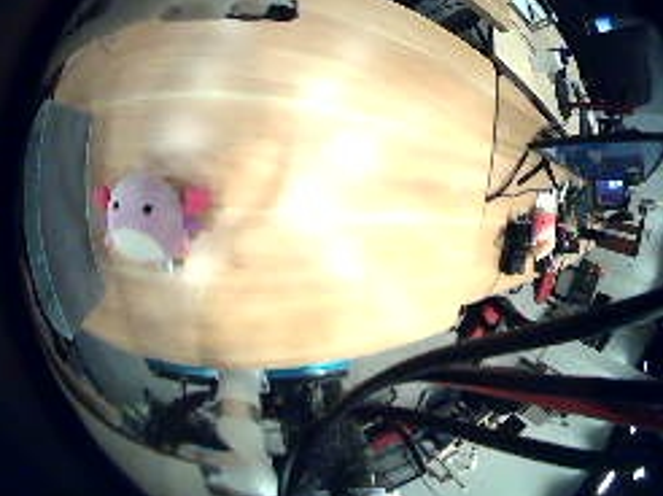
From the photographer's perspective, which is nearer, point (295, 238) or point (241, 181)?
point (241, 181)

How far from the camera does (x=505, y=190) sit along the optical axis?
1.372 feet

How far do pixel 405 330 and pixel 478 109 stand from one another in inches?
21.55

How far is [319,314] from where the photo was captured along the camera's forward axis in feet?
1.25

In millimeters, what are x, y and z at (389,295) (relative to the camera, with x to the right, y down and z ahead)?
(114, 99, 405)

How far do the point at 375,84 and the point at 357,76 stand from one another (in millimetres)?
34

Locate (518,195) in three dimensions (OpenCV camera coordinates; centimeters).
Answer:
(59.6, -14.2, 45.4)

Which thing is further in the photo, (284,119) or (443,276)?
(443,276)

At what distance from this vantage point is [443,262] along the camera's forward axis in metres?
0.41

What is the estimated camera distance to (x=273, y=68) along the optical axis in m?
0.22

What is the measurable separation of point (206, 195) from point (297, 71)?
21.5 cm

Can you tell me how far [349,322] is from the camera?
1.331 ft

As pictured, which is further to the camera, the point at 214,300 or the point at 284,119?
the point at 214,300

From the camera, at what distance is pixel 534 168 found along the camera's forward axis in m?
0.44

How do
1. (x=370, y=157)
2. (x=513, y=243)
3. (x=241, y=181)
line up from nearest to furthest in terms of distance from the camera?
(x=241, y=181) → (x=370, y=157) → (x=513, y=243)

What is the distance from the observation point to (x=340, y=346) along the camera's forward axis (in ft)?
1.40

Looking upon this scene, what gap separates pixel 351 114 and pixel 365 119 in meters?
0.02

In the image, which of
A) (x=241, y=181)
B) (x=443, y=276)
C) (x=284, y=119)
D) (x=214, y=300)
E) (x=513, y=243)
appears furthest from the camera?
(x=513, y=243)

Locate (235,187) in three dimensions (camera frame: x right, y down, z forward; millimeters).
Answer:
(-140, -80, 276)

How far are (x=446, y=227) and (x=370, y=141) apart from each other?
9.63 inches

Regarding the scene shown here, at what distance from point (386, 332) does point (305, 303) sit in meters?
0.20

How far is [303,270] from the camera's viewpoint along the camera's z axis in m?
0.34

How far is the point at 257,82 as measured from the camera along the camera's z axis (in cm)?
22.3
